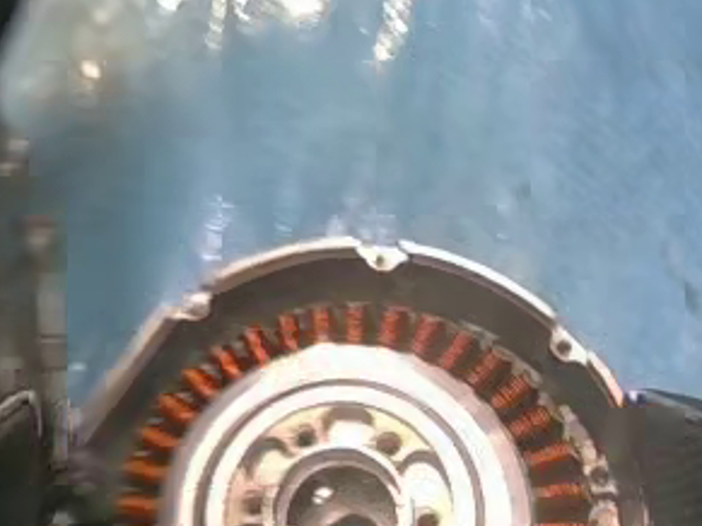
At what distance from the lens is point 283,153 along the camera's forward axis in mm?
243

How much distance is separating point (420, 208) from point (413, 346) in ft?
0.271

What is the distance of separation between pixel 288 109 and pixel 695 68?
0.320ft

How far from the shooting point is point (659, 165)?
0.743 feet

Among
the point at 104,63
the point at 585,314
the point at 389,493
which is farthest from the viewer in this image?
the point at 104,63

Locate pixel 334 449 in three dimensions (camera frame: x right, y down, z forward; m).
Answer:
(-0.003, 0.029, 0.145)

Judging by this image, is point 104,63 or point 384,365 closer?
point 384,365

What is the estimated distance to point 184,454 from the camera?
0.146m

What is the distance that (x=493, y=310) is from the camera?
0.152 metres

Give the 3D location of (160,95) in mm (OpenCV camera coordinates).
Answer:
(-52, -46, 259)

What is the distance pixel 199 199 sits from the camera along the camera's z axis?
0.788ft

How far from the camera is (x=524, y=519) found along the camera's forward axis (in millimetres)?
139

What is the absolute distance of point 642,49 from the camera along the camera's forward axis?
9.58 inches

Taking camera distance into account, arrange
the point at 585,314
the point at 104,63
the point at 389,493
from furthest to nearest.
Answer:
the point at 104,63
the point at 585,314
the point at 389,493

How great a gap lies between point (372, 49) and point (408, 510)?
147mm

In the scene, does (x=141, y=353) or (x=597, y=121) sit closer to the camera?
(x=141, y=353)

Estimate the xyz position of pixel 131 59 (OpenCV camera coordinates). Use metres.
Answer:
(-0.062, -0.058, 0.267)

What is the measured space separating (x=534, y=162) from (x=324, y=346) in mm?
100

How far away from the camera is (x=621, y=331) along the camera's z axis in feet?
0.680

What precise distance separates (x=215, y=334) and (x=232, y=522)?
32 mm

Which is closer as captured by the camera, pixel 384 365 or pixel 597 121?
pixel 384 365

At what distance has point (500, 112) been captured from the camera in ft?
0.787
